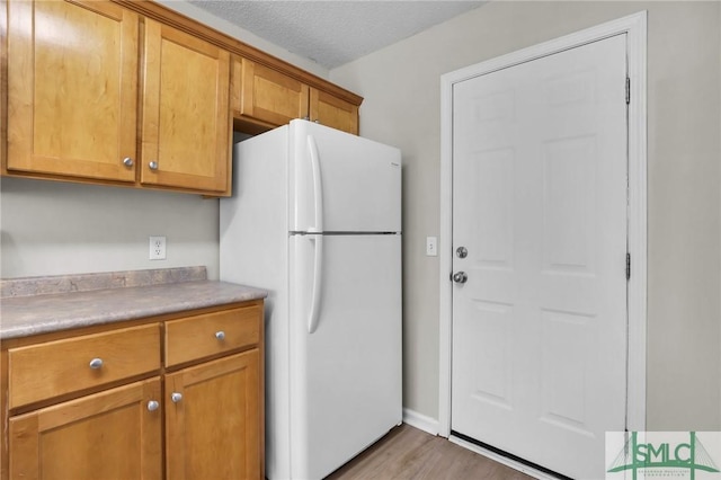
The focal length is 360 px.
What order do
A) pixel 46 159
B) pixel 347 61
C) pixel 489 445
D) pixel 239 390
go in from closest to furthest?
pixel 46 159 < pixel 239 390 < pixel 489 445 < pixel 347 61

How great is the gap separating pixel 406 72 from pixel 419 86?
0.15 m

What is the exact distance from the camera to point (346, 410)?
177cm

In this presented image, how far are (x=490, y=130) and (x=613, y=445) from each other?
156 cm

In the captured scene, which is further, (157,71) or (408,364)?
(408,364)

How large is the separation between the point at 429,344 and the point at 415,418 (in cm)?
48

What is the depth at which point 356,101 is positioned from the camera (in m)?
2.44

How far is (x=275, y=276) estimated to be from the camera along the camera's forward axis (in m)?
1.66

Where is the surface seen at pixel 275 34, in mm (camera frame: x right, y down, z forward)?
(-522, -1261, 2195)

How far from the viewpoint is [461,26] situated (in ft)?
6.62

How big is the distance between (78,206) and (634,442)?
260cm

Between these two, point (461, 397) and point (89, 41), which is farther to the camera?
point (461, 397)

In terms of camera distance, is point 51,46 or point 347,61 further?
point 347,61

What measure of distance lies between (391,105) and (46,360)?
208 cm

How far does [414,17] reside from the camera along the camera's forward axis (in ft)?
6.68

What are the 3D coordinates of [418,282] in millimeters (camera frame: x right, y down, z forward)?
(357, 260, 2205)

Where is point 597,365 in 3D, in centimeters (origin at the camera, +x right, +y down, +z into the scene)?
(105, 56, 159)

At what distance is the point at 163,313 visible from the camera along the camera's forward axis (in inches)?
50.7

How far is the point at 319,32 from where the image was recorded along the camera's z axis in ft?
7.09

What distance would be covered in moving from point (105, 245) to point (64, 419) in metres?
0.83

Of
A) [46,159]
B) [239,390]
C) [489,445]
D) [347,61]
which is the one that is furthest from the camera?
[347,61]

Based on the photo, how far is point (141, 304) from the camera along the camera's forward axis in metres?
1.30

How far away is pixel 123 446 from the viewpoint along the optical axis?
1.21 meters
